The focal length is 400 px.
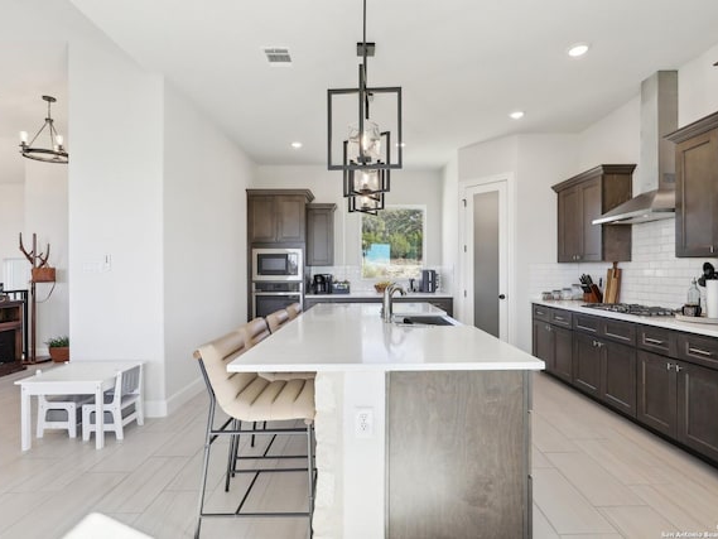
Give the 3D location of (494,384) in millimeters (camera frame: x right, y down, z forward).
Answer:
(552, 469, 1635)

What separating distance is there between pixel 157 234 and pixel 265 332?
1.50 m

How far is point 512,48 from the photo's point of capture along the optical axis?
2982mm

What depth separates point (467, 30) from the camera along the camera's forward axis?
9.06 feet

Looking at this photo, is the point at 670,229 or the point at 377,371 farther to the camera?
the point at 670,229

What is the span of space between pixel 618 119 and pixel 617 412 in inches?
114

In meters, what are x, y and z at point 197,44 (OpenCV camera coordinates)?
(-1.18, -1.64, 2.96)

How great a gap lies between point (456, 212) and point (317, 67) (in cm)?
301

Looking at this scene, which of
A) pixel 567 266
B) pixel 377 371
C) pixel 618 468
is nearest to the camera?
pixel 377 371

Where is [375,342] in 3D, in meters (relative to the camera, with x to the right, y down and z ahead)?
(0.08, 0.37, 2.04)

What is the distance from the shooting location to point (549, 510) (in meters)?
2.05

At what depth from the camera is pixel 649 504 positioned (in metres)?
2.10

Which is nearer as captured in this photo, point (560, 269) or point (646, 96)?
point (646, 96)

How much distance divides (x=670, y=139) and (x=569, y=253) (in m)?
1.69

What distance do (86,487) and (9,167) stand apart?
6.38 meters

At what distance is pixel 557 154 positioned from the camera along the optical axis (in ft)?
16.1

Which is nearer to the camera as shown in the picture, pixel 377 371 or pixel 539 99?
pixel 377 371

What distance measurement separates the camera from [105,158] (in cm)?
342

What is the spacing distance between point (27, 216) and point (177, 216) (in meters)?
3.54

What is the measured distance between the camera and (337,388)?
1640mm

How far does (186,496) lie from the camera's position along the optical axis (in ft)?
7.30

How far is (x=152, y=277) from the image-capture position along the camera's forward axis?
11.2 feet

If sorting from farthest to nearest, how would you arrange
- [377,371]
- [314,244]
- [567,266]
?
1. [314,244]
2. [567,266]
3. [377,371]
